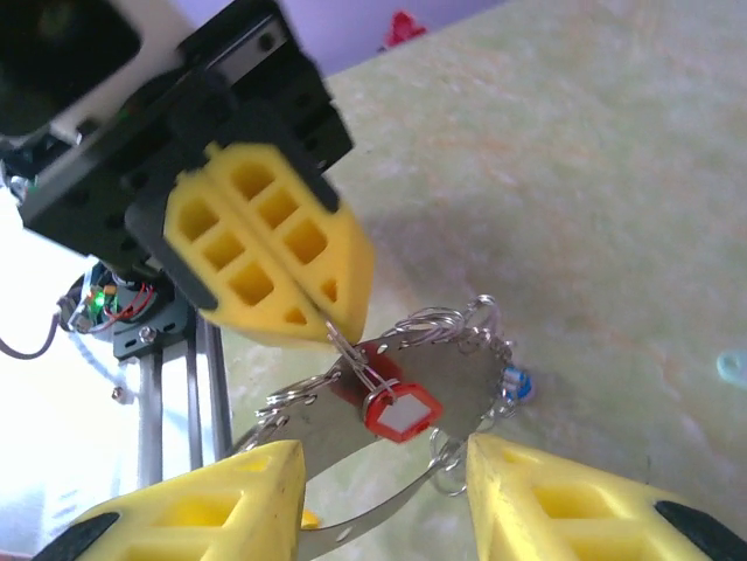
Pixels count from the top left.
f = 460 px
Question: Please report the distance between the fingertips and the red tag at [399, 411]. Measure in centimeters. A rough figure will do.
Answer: The fingertips are 5 centimeters from the red tag at [399, 411].

